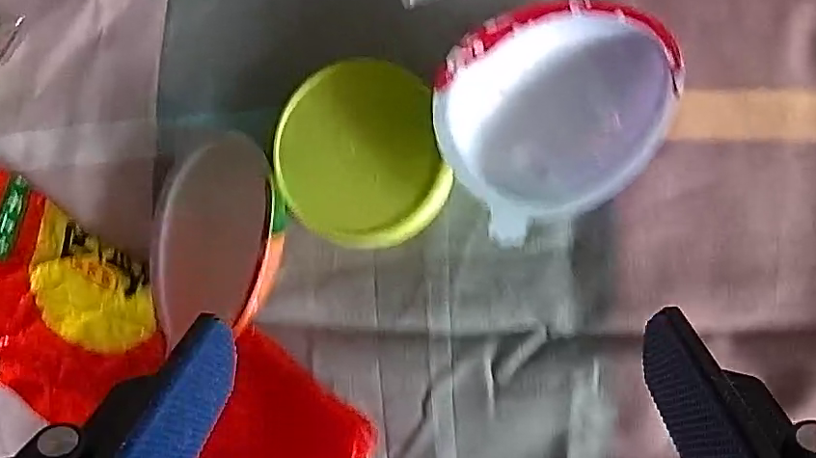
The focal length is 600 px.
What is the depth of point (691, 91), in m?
0.171
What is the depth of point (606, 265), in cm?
17.0
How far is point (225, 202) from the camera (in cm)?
16.9
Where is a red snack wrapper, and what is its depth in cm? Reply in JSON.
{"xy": [82, 313], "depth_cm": 18.9}
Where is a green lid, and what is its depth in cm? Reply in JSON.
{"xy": [357, 159], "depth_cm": 17.6}
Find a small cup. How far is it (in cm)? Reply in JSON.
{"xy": [213, 232], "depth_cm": 16.9}
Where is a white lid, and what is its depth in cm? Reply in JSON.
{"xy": [560, 120], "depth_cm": 16.4}
